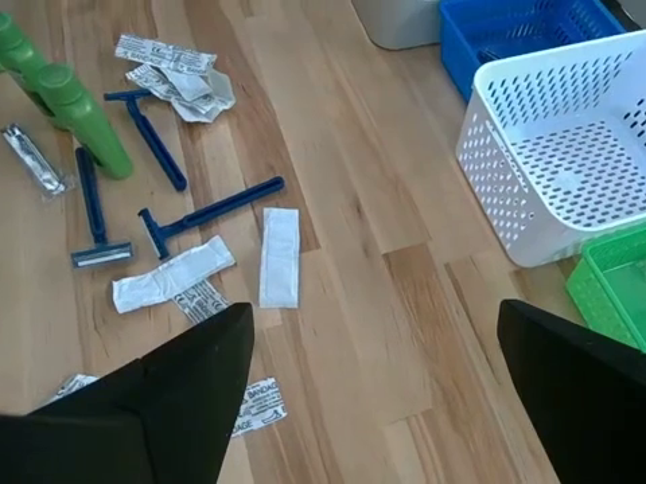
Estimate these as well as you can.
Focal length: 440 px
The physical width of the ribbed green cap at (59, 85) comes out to 2.5 cm.
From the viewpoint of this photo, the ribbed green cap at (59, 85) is 27.9 cm away.
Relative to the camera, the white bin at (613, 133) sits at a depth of 40.9 cm.
